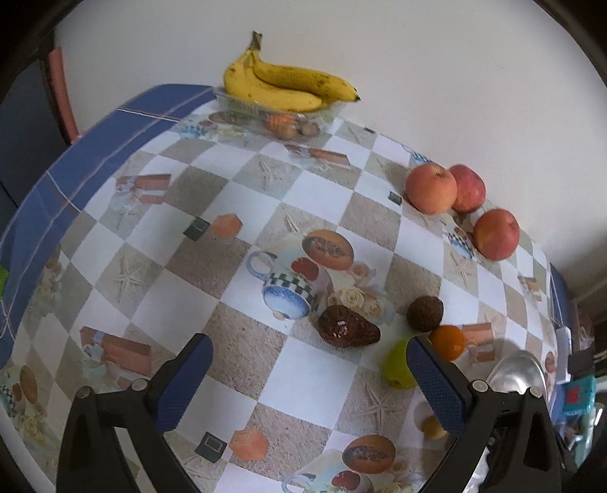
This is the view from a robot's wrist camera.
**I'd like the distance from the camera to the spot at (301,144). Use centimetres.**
30.9 centimetres

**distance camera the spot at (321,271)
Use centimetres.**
22.2 centimetres

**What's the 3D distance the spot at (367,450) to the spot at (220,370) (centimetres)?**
14.6 centimetres

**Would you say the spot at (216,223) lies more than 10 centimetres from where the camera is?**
yes

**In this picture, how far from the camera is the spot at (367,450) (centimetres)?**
15.3 centimetres

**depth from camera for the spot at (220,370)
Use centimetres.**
16.6 centimetres

